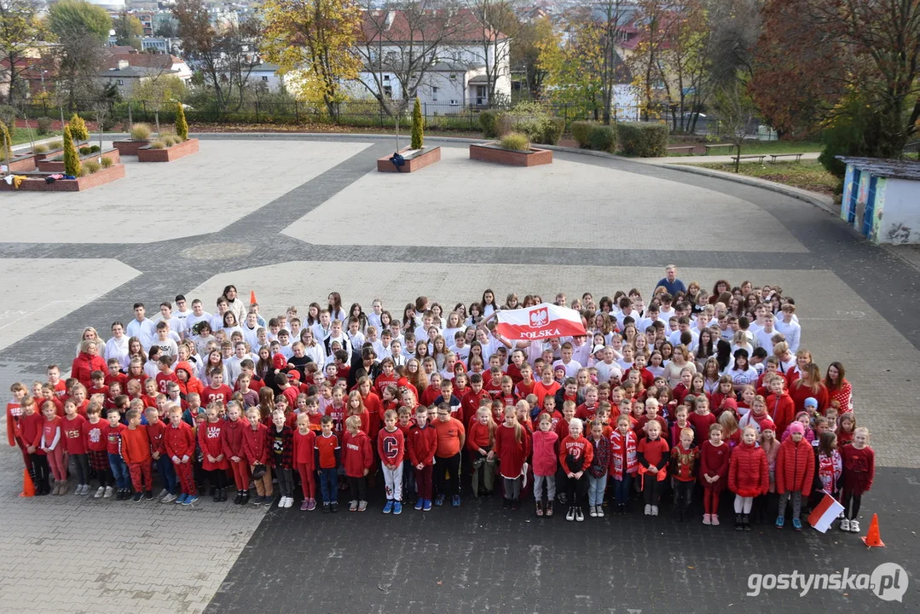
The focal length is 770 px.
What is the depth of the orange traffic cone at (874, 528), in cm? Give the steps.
Edges: (874, 513), (882, 547)
Actual size ≈ 33.4 cm
Apparent size = √((882 − 874)² + (547 − 513)²) = 35 px
Depth = focal length × actual size ÷ apparent size = 770 × 33.4 ÷ 35 = 734.8 cm
